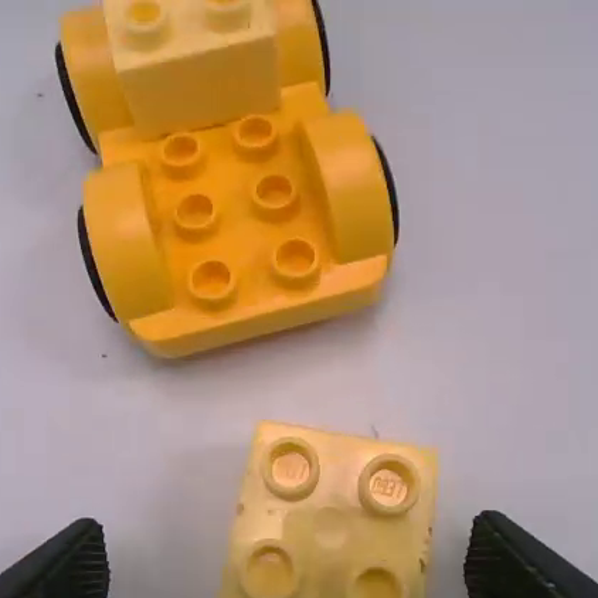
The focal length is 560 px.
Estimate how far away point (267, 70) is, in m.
0.11
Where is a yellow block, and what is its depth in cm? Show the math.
Position in the image: (333, 532)
Opposite edges: (228, 549), (427, 567)
Size in pixels = √((427 - 228)² + (567 - 549)²) = 200 px
Actual size ≈ 3.2 cm
Depth = focal length × actual size / size in pixels = 560 × 3.2 / 200 = 9.0 cm
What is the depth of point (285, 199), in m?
0.11
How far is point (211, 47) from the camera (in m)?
0.10
